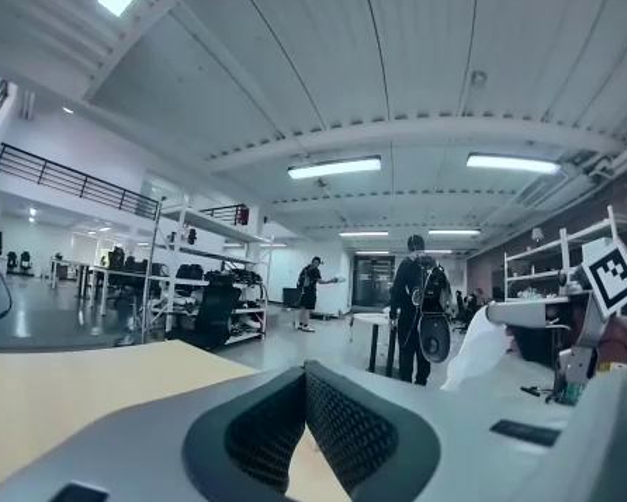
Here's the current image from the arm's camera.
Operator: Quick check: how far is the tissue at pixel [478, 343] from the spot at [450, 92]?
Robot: Best guess: 89.5 inches.
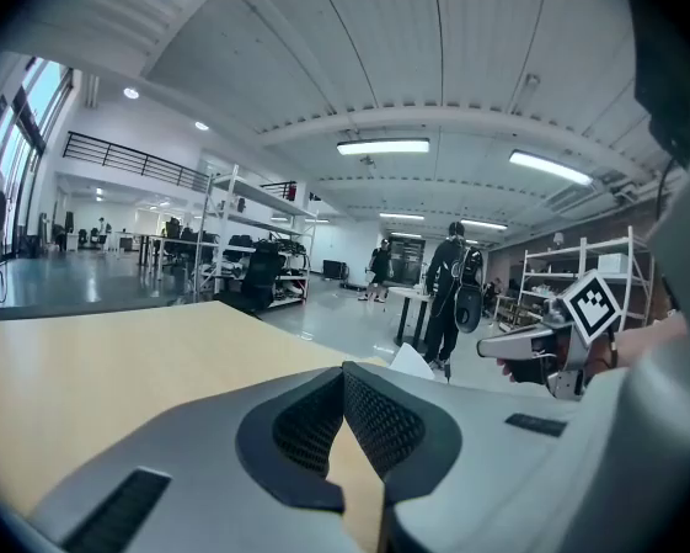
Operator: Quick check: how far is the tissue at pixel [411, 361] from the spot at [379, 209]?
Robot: Best guess: 191.0 inches.
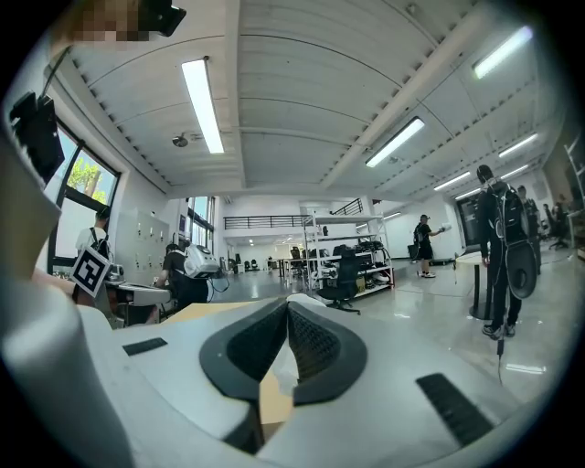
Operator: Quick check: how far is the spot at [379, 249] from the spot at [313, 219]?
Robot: Best guess: 68.2 inches.
